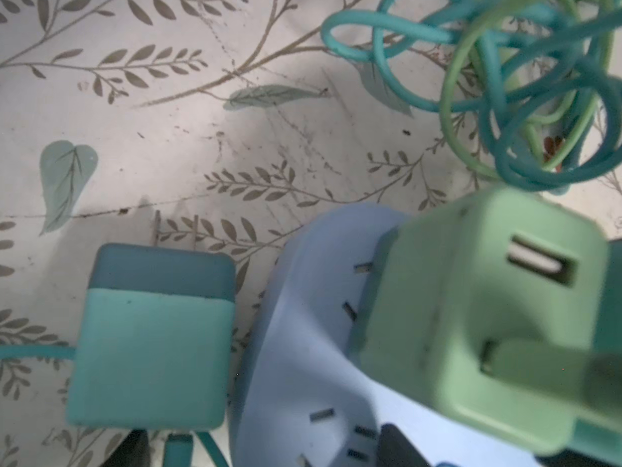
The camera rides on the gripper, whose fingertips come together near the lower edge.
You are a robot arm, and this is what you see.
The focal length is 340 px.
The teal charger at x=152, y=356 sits 1.5 inches from the gripper's fingertips.
